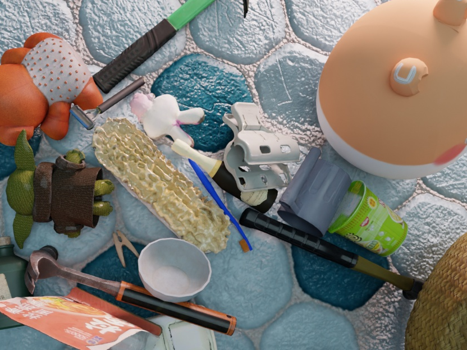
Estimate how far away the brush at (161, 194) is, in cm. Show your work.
Edge pixels: (97, 126), (224, 249)
Real size across the line of sight ~ 27.6 cm
Size in pixels = sqrt((224 - 97)**2 + (249 - 126)**2) = 177 px
Focal length ~ 520 px
Distance = focal length * real size / size in pixels = 520 * 27.6 / 177 = 81.1 cm
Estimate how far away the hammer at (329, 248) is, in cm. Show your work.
Edge pixels: (240, 215), (419, 292)
Real size across the line of sight ~ 31.1 cm
Size in pixels = sqrt((419 - 240)**2 + (292 - 215)**2) = 195 px
Distance = focal length * real size / size in pixels = 520 * 31.1 / 195 = 82.9 cm
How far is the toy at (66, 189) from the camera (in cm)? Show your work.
Edge pixels: (21, 131), (21, 248)
Real size across the line of sight ~ 17.6 cm
Size in pixels = 248 - 131 = 117 px
Distance = focal length * real size / size in pixels = 520 * 17.6 / 117 = 78.2 cm
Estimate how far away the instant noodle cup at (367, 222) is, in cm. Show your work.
Edge pixels: (340, 202), (406, 235)
Real size across the line of sight ~ 12.1 cm
Size in pixels = sqrt((406 - 340)**2 + (235 - 202)**2) = 74 px
Distance = focal length * real size / size in pixels = 520 * 12.1 / 74 = 85.0 cm
